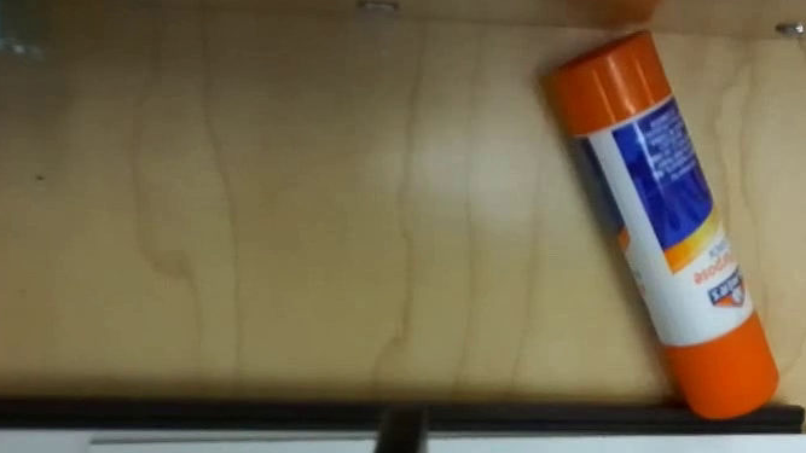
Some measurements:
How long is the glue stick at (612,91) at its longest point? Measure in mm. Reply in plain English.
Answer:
Based on the photo, the length of the glue stick at (612,91) is estimated at 104 millimeters.
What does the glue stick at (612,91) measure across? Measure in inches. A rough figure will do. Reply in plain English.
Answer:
Edge to edge, the glue stick at (612,91) spans 1 inch.
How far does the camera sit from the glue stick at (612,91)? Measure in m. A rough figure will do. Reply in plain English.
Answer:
In camera coordinates, the glue stick at (612,91) has a depth of 0.22 meters.
